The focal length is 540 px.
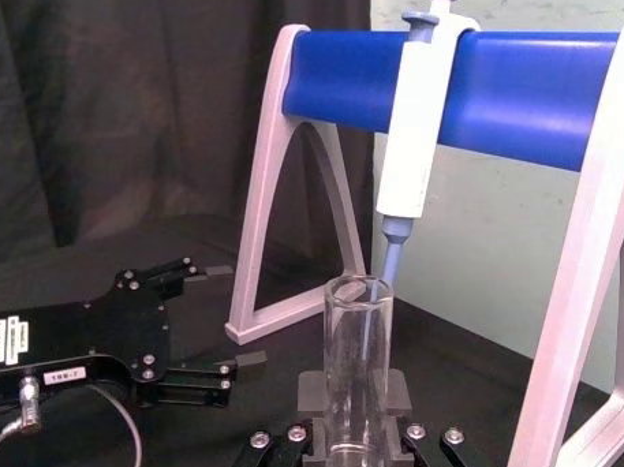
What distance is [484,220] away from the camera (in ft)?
2.68

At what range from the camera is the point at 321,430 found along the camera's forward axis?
143mm

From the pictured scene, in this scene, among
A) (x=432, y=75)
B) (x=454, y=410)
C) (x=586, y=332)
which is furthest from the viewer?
(x=454, y=410)

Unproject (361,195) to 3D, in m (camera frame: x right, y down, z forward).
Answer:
(0.081, -0.062, 0.888)

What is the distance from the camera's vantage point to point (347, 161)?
873mm

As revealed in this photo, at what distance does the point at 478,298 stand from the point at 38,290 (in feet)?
2.07

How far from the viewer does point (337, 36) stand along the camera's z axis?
39.8cm

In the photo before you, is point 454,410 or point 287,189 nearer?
point 454,410

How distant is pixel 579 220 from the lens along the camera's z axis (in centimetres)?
26.0

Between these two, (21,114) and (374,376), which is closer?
(374,376)

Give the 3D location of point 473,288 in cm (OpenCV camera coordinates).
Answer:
(25.9, 8.9, 87.0)

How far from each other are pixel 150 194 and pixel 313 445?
70.4 cm

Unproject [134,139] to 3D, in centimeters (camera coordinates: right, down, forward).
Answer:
(-24.8, -13.1, 74.5)

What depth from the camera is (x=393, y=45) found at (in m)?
0.35

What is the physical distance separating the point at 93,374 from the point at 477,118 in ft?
0.86

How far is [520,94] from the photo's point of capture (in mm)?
287

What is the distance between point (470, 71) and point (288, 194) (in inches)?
23.78

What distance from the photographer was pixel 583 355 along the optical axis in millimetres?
269

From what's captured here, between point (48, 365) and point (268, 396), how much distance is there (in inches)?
7.45

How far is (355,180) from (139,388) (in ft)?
2.06

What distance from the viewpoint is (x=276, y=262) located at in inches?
26.44

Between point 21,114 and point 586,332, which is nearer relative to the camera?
point 586,332

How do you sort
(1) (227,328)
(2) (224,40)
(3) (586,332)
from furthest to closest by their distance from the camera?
(2) (224,40)
(1) (227,328)
(3) (586,332)
